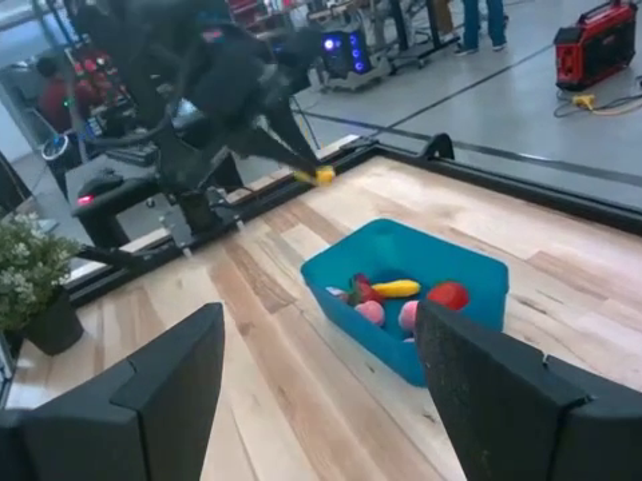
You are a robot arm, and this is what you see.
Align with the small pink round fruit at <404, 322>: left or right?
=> right
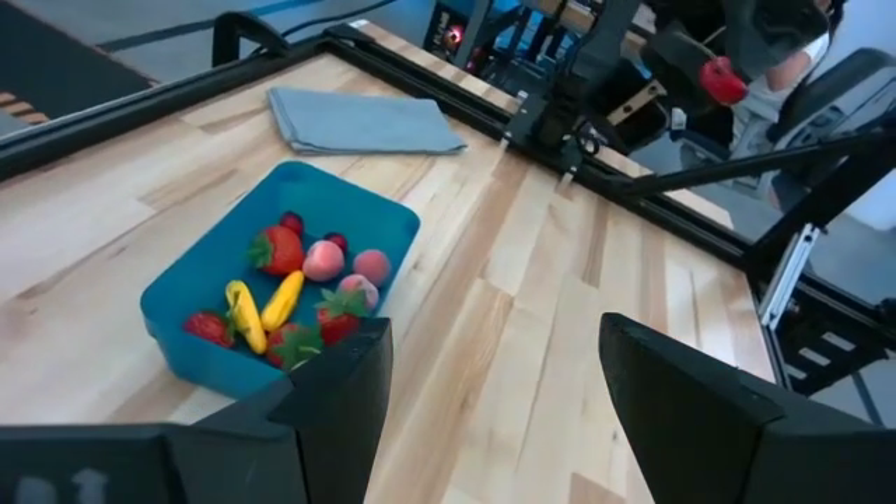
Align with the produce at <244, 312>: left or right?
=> left
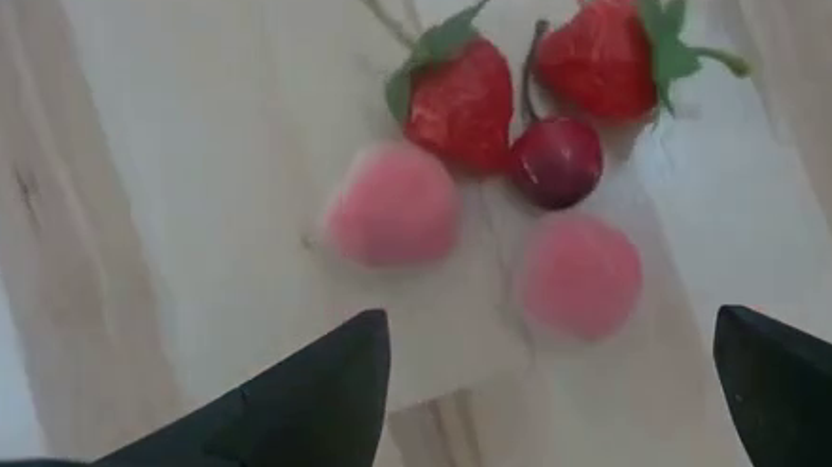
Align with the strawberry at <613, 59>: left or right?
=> right
